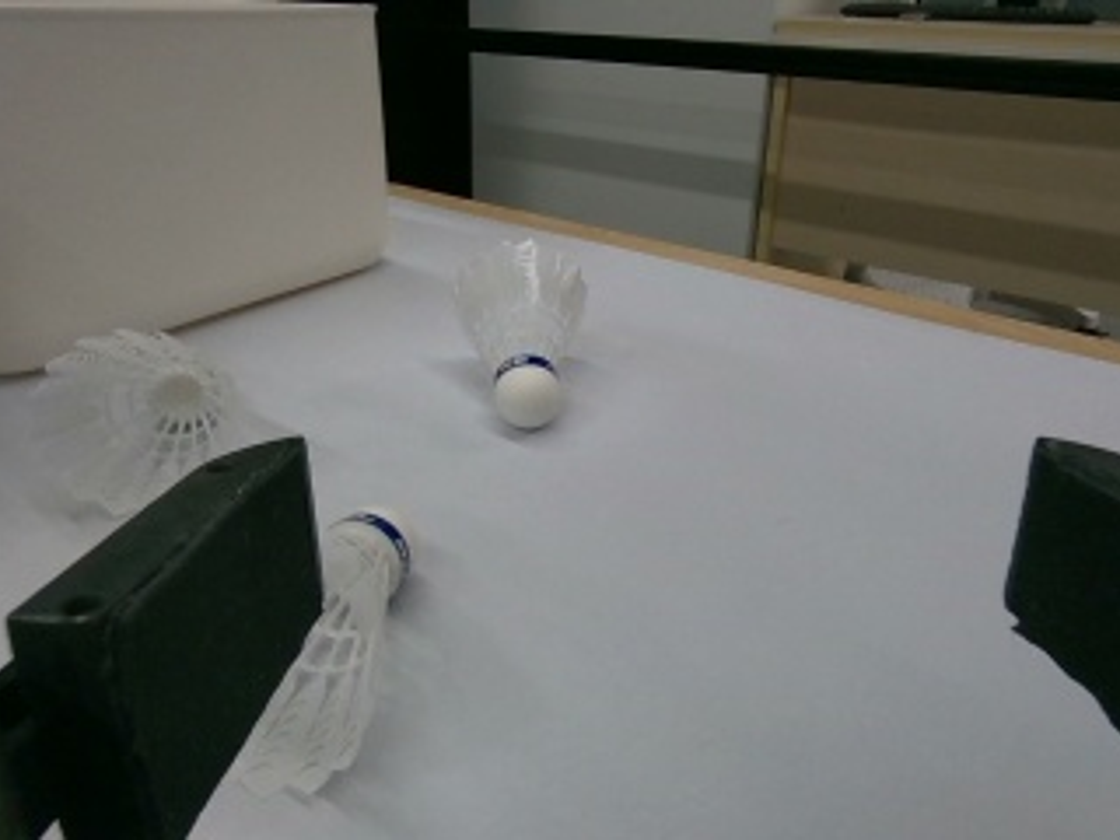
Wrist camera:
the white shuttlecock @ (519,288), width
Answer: 5.1 cm
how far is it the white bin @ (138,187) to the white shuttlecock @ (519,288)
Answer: 18.4 cm
